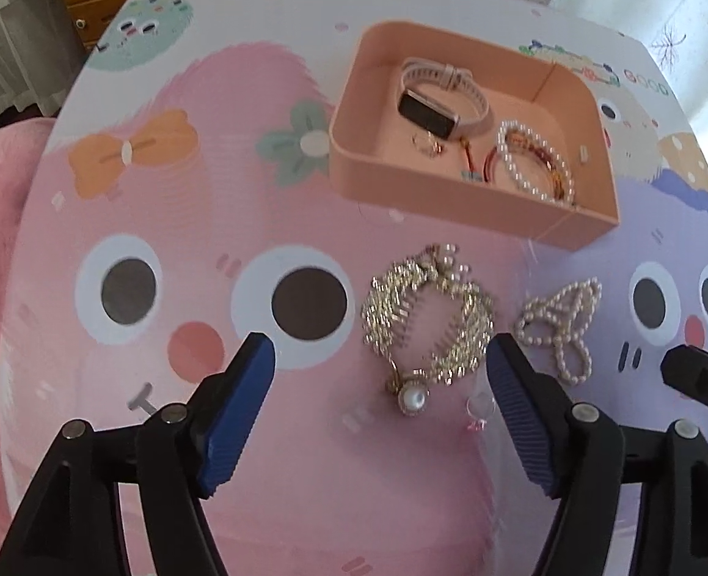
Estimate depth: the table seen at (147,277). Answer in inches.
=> 8.0in
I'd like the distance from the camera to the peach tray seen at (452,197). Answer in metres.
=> 0.198m
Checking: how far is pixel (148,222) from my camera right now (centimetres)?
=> 21.0cm
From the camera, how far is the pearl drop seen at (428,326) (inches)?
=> 8.2in
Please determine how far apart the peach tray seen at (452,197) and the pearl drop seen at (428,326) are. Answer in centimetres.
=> 7.3cm
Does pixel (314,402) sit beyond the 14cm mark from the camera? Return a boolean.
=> true
